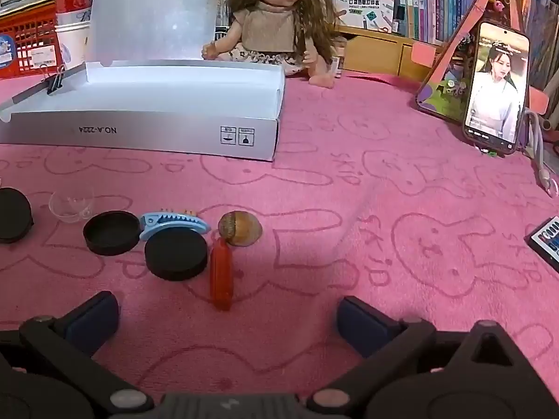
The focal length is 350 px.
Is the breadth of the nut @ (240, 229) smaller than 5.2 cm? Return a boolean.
True
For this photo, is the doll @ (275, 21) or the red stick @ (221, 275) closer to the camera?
Pretty sure it's the red stick.
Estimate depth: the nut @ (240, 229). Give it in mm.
The nut @ (240, 229) sits about 194 mm away.
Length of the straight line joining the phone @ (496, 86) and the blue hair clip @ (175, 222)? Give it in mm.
I get 422 mm.
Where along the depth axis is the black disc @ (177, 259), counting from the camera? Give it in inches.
About 7.1 in from the camera.
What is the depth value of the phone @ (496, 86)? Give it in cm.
Its depth is about 32.2 cm.
